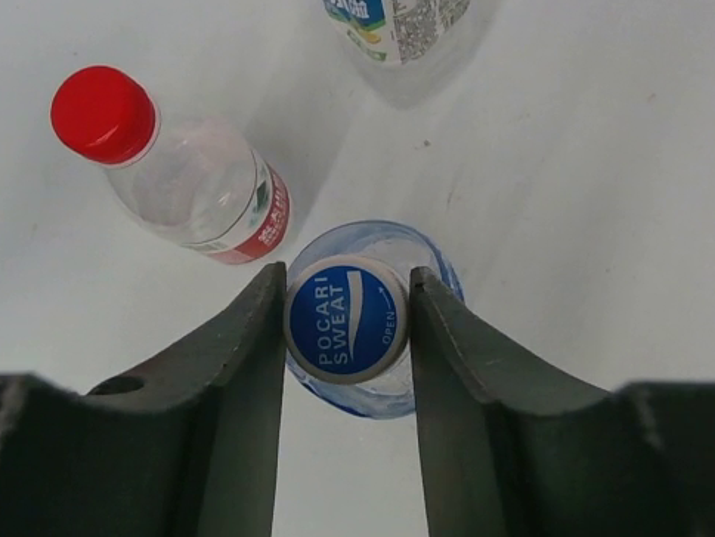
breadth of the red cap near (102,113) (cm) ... 3.4
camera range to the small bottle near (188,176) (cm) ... 24.0
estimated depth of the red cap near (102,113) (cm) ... 19.3
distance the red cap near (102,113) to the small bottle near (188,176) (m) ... 0.053
